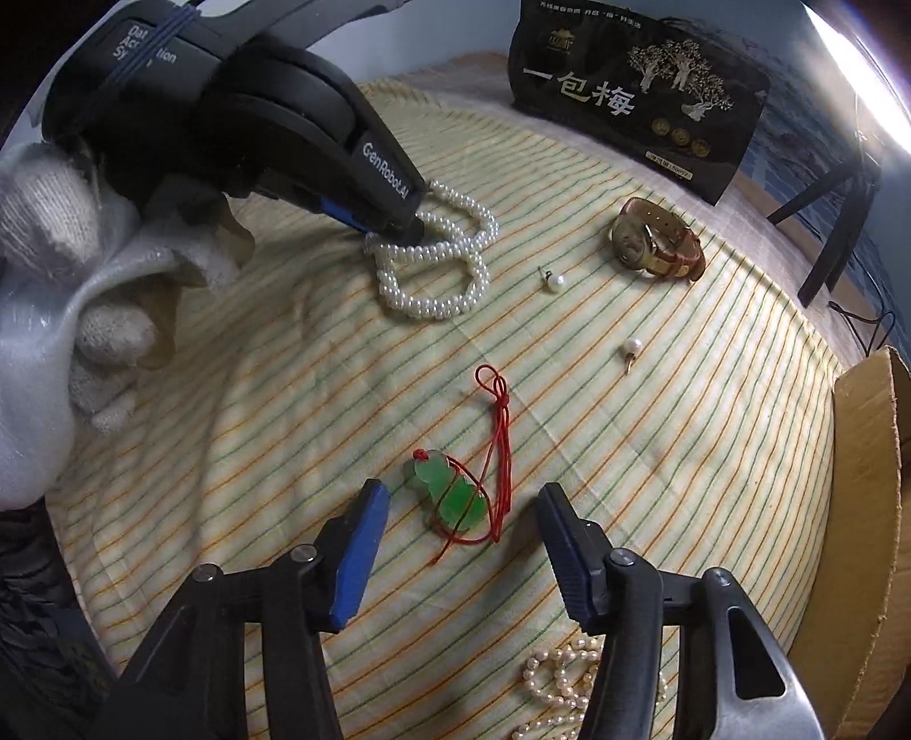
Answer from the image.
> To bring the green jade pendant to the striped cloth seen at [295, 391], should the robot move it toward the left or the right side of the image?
left
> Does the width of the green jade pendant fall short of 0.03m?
yes
